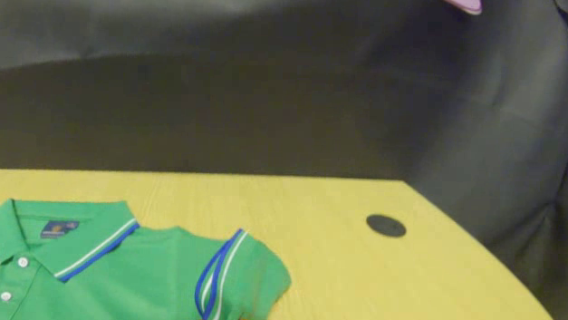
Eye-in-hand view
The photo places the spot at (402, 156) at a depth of 18.3 inches.
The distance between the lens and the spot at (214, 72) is 12.9 inches.
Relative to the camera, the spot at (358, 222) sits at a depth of 13.4 inches.
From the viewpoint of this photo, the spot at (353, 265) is 10.1 inches away.
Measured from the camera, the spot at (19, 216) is 8.0 inches away.
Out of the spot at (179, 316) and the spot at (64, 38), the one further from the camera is the spot at (64, 38).
